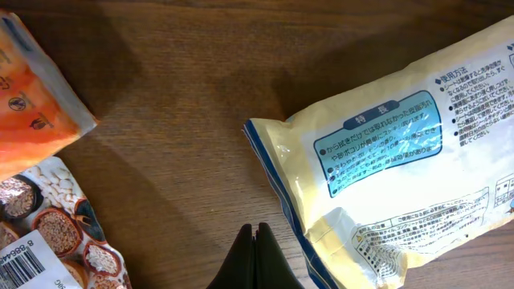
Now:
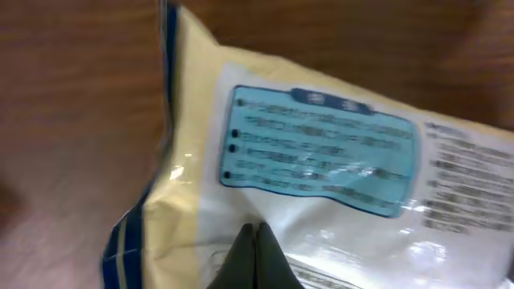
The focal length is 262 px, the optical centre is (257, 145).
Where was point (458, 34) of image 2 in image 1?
out of view
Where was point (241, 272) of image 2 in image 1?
on the gripper
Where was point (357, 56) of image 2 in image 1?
out of view
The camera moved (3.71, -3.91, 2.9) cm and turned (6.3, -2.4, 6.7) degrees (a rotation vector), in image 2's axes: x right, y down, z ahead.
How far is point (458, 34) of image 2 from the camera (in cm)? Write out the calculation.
Match in image 1: out of view, so can't triangulate
Depth ≈ 12.0 cm
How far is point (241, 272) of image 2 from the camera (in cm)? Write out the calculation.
Match in image 1: it moves with the camera, so can't triangulate
Depth ≈ 6.1 cm
